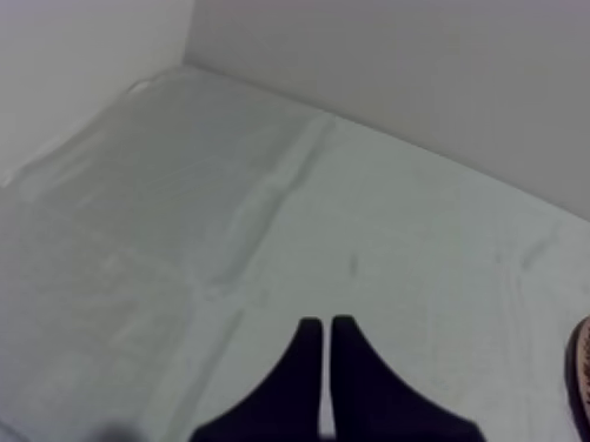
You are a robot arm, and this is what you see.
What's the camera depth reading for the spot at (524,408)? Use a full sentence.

From the lens, the spot at (524,408) is about 30.7 cm away.

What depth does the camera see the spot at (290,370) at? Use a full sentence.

The photo places the spot at (290,370) at a depth of 8.5 cm.

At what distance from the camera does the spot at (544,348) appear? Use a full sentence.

The distance between the lens and the spot at (544,348) is 36.0 cm.

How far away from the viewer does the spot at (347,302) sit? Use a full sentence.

The spot at (347,302) has a depth from the camera of 36.7 cm.

